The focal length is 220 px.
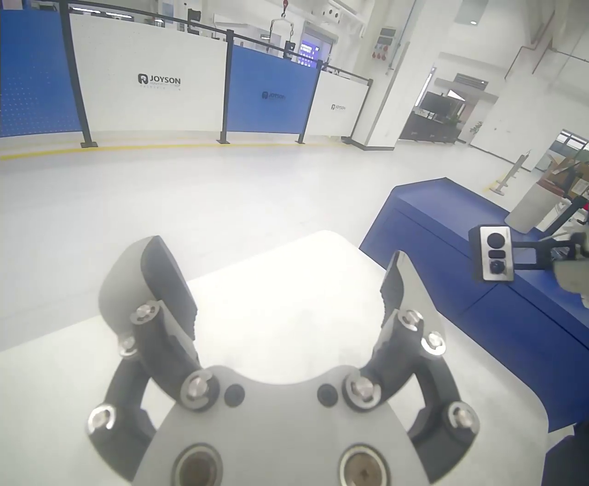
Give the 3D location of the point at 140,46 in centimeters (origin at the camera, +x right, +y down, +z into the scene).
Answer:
(-134.0, -180.1, 186.8)

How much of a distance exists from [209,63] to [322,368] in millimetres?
3043

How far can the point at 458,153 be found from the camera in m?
5.199

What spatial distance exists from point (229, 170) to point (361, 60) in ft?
12.006

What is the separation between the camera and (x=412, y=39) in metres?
3.343

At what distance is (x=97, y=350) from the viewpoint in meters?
0.278

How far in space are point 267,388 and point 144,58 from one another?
2919 millimetres

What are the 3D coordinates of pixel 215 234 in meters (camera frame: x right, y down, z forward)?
(-0.481, -0.057, 1.501)

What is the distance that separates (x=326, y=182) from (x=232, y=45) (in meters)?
1.844

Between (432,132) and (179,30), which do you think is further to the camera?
(432,132)

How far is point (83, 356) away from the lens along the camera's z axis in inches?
10.53

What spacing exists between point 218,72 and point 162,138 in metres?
0.991

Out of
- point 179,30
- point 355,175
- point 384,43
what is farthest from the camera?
point 384,43

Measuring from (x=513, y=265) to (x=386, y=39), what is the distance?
5.046 metres

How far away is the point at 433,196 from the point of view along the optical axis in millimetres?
639

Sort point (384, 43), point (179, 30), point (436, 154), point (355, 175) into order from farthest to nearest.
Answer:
1. point (436, 154)
2. point (384, 43)
3. point (355, 175)
4. point (179, 30)

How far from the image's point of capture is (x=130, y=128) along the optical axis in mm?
2256

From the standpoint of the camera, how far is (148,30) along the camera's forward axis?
1823mm

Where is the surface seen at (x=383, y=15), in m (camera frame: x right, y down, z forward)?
(1.641, -3.845, 3.430)

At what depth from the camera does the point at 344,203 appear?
234.4 centimetres

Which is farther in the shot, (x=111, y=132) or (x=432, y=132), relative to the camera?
(x=432, y=132)

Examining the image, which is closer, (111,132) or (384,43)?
(111,132)

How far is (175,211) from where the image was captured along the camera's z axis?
5.250ft
